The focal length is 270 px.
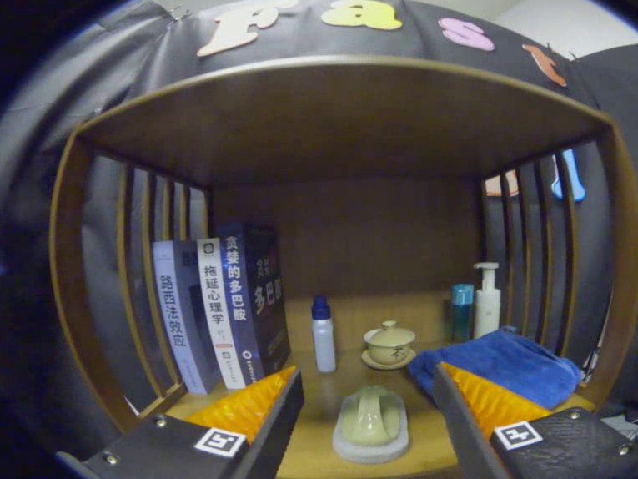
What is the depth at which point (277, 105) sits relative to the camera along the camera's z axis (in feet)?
0.737

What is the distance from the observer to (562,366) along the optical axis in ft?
0.611

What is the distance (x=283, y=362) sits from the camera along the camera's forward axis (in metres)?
0.430

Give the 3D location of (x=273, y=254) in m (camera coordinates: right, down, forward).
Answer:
(-0.077, 0.029, 0.462)

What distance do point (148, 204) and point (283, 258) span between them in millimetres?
270

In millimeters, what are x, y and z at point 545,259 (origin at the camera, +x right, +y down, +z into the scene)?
(304, 22, 276)

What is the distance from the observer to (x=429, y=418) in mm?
226

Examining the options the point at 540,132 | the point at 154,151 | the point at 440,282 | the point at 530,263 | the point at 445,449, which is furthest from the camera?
the point at 440,282

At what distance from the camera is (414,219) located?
1.605 feet

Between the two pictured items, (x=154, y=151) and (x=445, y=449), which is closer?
(x=445, y=449)

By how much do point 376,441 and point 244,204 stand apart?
474 millimetres

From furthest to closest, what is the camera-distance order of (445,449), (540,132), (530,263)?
(530,263) → (540,132) → (445,449)

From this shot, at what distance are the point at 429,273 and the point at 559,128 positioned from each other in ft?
1.222

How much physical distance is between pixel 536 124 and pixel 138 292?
742 millimetres

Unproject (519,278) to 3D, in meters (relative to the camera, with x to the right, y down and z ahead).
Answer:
(0.318, 0.064, 0.346)

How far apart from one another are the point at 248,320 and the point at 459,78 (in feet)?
1.235

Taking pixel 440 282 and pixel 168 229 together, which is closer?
pixel 168 229

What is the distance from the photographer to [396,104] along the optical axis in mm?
222

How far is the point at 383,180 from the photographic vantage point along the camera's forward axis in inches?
19.55

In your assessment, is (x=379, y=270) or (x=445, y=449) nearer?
(x=445, y=449)

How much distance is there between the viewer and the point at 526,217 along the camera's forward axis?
32.6 centimetres

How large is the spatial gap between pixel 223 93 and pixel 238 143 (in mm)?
114

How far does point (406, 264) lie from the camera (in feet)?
1.591
